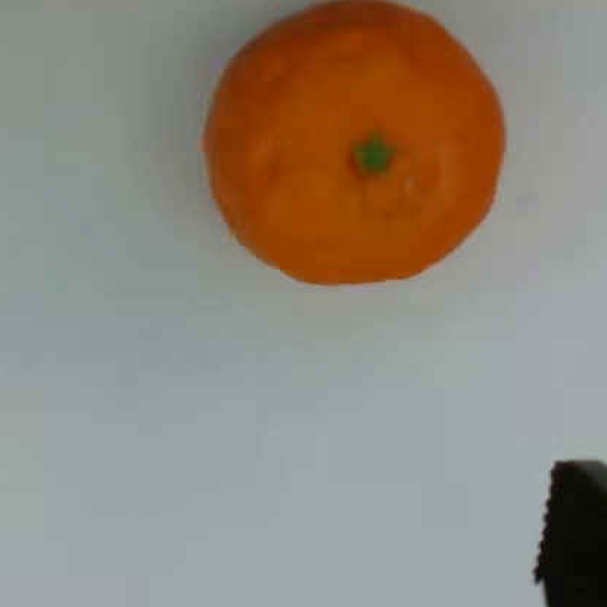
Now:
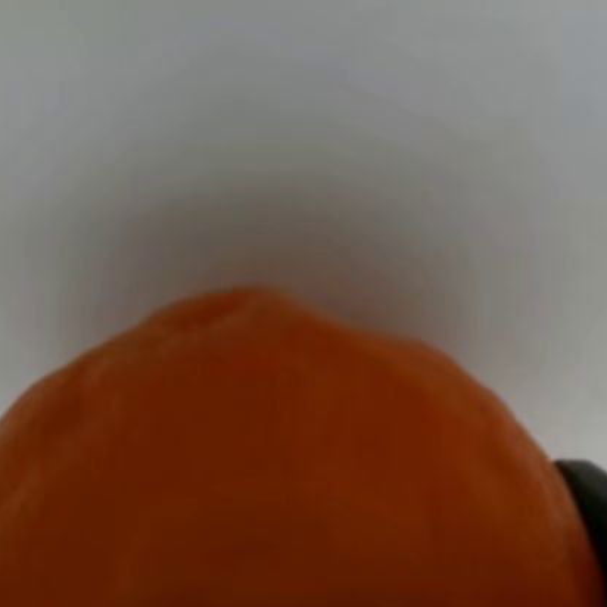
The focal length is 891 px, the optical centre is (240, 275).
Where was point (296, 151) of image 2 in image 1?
out of view
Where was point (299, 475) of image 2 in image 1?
[383, 43]
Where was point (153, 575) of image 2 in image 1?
[330, 77]
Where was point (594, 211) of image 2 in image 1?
out of view
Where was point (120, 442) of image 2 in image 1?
[302, 53]
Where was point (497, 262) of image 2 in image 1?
[466, 31]
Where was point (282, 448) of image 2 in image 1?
[374, 38]
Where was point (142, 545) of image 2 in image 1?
[322, 72]
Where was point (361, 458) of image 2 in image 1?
[408, 39]
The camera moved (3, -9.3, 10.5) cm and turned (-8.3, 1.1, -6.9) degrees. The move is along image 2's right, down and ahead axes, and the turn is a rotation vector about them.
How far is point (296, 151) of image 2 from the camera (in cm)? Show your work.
In image 1: out of view, so can't triangulate
Estimated depth ≈ 12.6 cm
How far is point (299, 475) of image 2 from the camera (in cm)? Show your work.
In image 1: (383, 43)
Lens distortion: small
Without the rotation = (383, 43) rotated by (8.3, -1.1, 6.9) degrees = (408, -81)
Parallax in y = -81 - 475 = -556 px
Pixels from centre = -81 - 275 = -356 px
Depth = (focal length · move down - pixels from centre · move ahead) / parallax = (891 · (-9.3) - (-356) · 10.5) / (-556) = (-8286.3 - (-3738)) / (-556) = -4548.3 / (-556) = 8.2 cm
